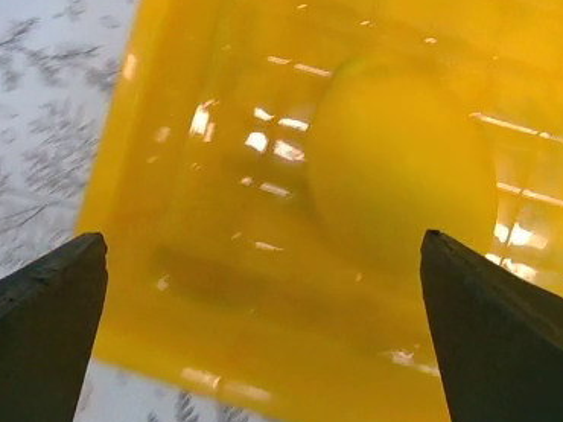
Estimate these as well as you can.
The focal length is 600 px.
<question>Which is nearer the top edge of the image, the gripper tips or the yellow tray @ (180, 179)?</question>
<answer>The yellow tray @ (180, 179).</answer>
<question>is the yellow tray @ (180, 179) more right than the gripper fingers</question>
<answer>No.</answer>
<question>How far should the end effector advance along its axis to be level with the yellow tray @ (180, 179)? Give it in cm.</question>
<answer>Approximately 8.3 centimeters.</answer>
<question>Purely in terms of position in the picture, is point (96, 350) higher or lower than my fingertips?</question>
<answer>Lower.</answer>
